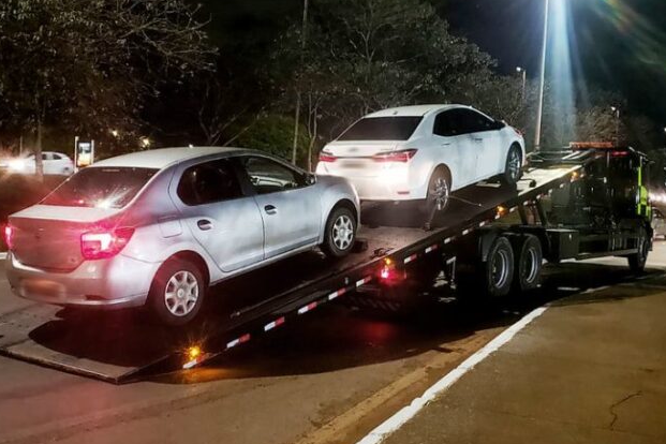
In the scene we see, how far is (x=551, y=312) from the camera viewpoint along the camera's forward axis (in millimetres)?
9175

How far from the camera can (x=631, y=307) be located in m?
9.97

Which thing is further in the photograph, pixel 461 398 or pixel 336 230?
pixel 336 230

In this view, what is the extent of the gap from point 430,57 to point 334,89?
16.1 feet

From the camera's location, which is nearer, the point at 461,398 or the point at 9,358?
the point at 461,398

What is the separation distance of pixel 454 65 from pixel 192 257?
26.2 m

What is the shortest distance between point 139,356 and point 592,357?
4.38 meters

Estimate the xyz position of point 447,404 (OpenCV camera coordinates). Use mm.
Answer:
(888, 1415, 5498)

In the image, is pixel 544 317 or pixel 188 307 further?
pixel 544 317

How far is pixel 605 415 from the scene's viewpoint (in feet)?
17.7

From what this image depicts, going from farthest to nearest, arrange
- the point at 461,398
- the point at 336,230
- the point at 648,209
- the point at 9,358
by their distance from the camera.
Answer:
the point at 648,209
the point at 336,230
the point at 9,358
the point at 461,398

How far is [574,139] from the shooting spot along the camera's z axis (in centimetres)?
4141

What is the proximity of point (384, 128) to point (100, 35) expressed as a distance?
739 centimetres

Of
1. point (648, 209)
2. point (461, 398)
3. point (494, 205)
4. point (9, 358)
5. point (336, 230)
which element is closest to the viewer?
point (461, 398)

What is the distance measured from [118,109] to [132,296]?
37.5ft

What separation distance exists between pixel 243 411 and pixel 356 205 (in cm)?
349

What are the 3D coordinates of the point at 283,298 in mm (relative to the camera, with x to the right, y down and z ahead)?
(-487, 757, 7012)

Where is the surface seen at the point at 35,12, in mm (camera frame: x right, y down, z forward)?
(-5225, -3688, 12472)

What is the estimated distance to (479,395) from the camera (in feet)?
18.9

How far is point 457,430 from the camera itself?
5010 millimetres

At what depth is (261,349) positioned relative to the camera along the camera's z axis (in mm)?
7855

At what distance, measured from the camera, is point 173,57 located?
1549cm

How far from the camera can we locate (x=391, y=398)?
608 cm
